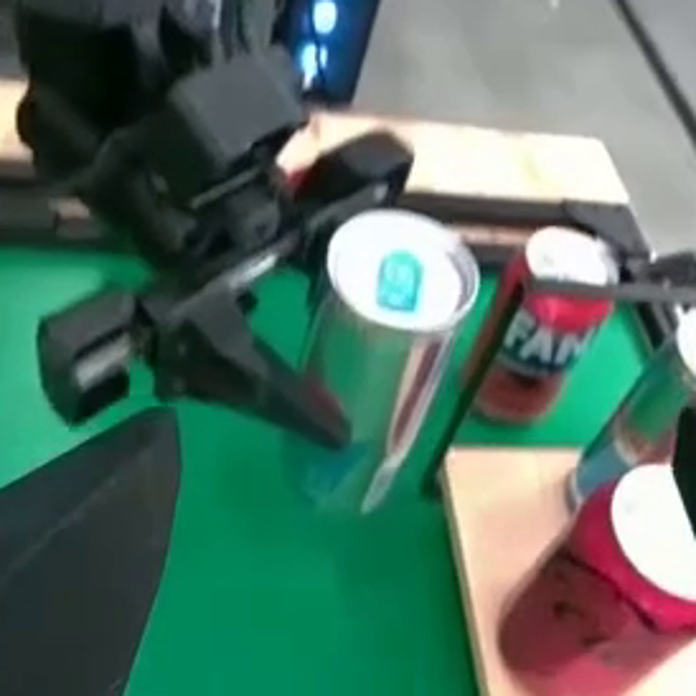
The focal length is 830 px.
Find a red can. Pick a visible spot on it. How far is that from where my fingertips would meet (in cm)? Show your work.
Where the fingertips would meet: at (448, 449), depth ≈ 10.9 cm
Red can: at (557, 323), depth ≈ 46.5 cm
Forward = object depth − fingertip depth = 46.5 − 10.9 = 35.6 cm
Right of the fingertips ≈ 9.5 cm
Down from the fingertips ≈ -1.0 cm
Total distance = √(forward² + right² + down²) = √(35.6² + 9.5² + (-1.0)²) = 36.9 cm
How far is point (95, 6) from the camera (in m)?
0.29
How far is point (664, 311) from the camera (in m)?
0.63
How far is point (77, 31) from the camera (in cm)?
30.1
